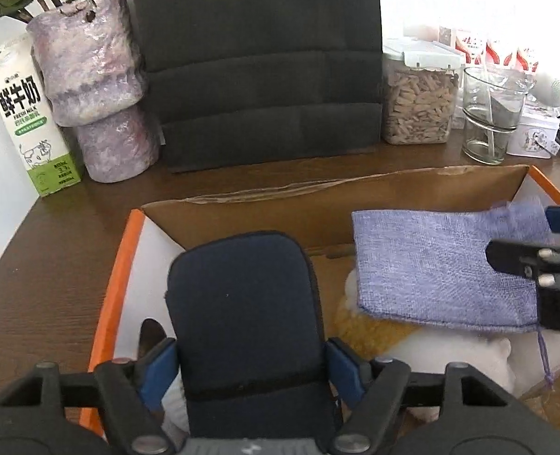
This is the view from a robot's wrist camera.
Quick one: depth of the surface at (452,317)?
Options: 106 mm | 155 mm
155 mm
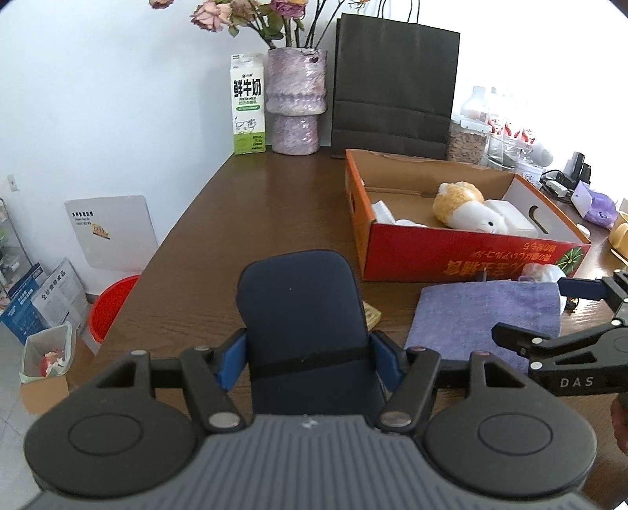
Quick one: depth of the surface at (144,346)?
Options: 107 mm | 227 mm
227 mm
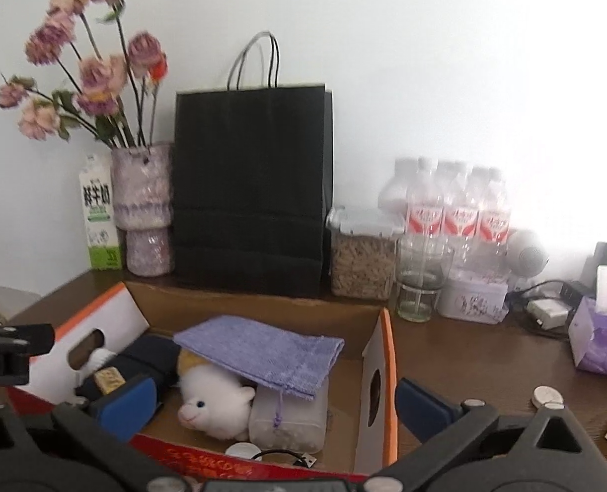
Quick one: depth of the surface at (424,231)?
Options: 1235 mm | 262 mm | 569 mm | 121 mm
569 mm
